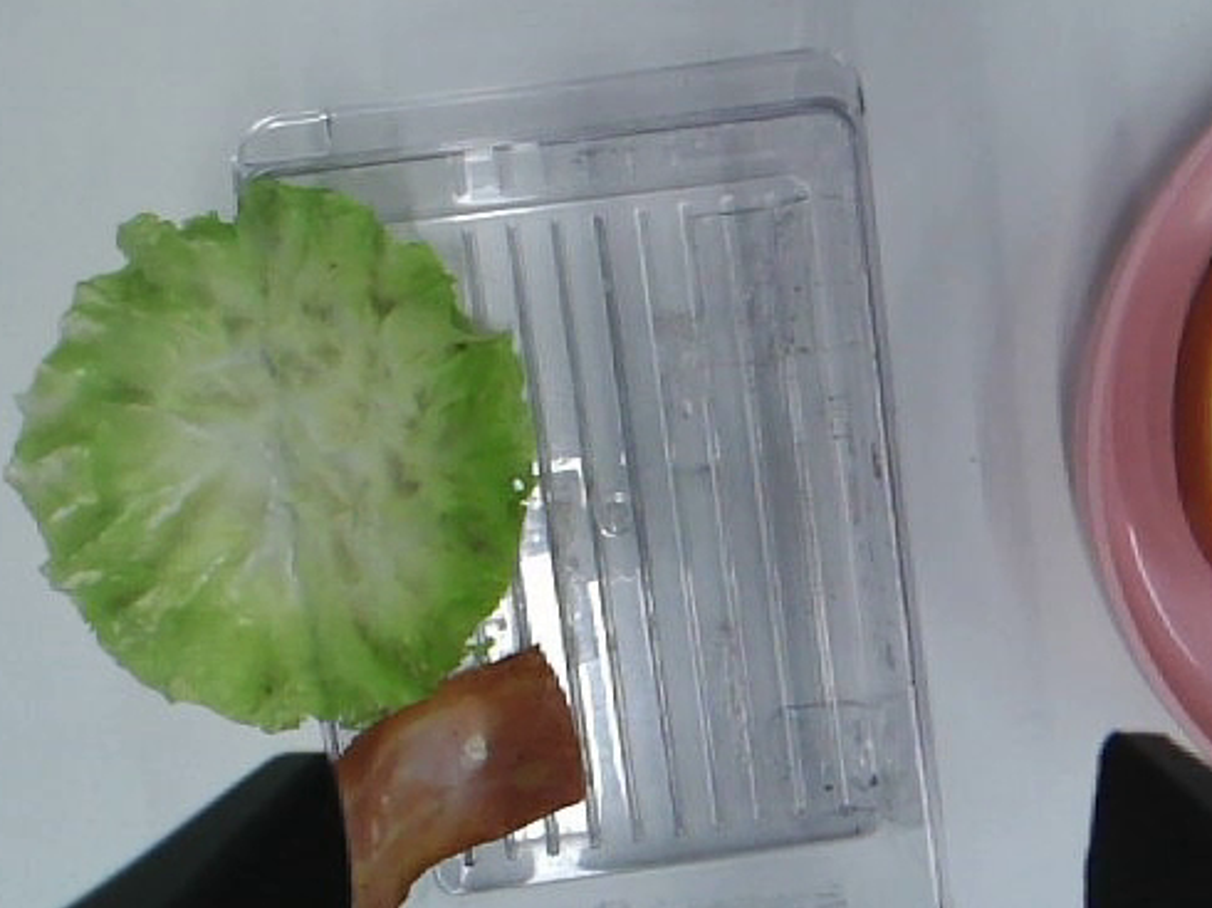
Operator: Which way must the camera pan, right or left, for the lettuce to leave the frame without ever passing the middle?
A. left B. right
Robot: B. right
Operator: To push the lettuce off the farther of the photo's left and right edges, which side of it do I poke, left or right?
A. left B. right
Robot: A. left
